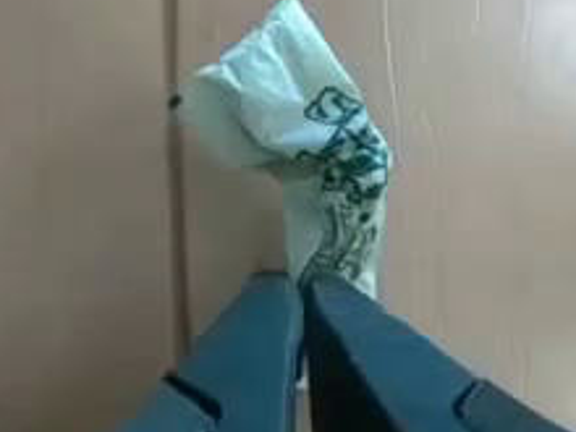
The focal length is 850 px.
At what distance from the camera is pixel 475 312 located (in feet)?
0.456

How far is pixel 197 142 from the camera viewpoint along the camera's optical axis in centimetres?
12.4

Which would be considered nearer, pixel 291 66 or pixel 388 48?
pixel 291 66

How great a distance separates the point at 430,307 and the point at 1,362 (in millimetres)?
65

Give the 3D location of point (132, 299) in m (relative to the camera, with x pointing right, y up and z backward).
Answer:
(-0.021, -0.011, -0.112)

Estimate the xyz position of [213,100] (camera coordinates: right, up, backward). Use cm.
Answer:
(-1.0, 1.5, -11.0)

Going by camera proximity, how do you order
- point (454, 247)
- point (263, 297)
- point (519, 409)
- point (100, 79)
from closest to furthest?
point (519, 409), point (263, 297), point (100, 79), point (454, 247)

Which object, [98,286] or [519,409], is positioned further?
[98,286]

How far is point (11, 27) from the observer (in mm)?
115

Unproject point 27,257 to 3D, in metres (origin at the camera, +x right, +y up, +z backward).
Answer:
(-0.033, -0.005, -0.107)

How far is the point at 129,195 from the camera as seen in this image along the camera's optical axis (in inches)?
4.58

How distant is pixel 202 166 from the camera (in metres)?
0.123

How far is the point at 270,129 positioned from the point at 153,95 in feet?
0.074

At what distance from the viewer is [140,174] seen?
118 millimetres

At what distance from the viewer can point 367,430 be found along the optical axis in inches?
3.12

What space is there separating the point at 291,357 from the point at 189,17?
6.6 centimetres

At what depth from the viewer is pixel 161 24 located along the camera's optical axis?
0.416 ft

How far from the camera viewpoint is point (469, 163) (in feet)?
0.485

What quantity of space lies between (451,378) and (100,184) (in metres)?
0.057

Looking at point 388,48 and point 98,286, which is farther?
point 388,48

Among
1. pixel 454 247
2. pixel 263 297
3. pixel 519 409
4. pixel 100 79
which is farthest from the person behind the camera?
pixel 454 247

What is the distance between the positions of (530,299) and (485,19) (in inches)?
2.08

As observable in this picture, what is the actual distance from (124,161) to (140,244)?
0.040 feet
